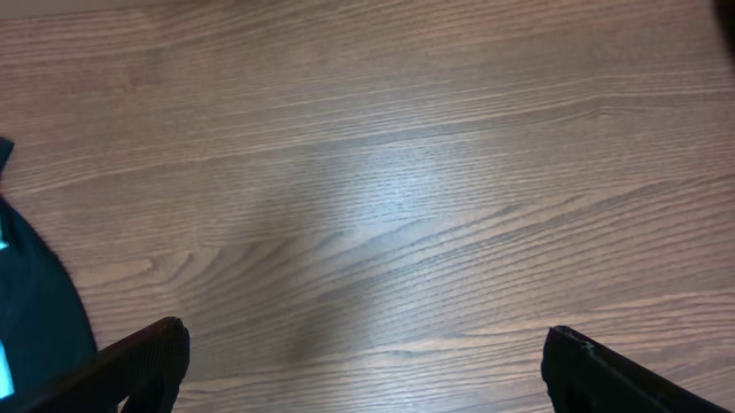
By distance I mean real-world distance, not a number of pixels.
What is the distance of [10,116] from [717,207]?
2.421 feet

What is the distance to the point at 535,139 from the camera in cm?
39.7

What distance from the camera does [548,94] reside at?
0.40 m

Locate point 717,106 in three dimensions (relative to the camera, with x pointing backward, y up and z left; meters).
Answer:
(-0.415, 0.115, -0.390)

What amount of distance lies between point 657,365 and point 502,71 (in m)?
0.35

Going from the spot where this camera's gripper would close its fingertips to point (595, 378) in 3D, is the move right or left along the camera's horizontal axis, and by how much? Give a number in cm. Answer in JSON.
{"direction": "right", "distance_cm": 4.6}

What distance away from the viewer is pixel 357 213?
0.38m

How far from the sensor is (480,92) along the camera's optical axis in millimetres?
396

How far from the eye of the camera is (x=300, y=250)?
0.37 meters

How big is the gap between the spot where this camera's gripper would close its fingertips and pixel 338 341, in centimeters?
29.0

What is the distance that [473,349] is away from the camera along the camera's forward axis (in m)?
0.38

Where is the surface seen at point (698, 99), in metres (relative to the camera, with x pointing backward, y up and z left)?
(-0.414, 0.122, -0.368)

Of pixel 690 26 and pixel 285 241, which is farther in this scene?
pixel 690 26

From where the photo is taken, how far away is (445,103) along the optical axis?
392mm

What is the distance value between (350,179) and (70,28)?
31.8cm

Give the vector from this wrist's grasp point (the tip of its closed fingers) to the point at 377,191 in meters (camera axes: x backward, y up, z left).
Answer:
(-0.285, 0.051, -0.008)

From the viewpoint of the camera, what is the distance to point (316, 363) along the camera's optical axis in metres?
0.36

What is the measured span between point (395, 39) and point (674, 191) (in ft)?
1.14

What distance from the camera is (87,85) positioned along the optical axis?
36.6cm

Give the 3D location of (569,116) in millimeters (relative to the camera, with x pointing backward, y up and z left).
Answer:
(-401, 99, -215)

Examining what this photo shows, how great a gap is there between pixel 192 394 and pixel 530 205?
38.5 cm

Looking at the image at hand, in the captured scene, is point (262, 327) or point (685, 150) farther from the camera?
point (685, 150)

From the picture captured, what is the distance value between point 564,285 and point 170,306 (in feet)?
1.30

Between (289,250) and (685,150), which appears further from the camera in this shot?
(685,150)

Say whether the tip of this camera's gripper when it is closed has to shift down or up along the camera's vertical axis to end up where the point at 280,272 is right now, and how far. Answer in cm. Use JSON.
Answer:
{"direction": "down", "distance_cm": 3.0}
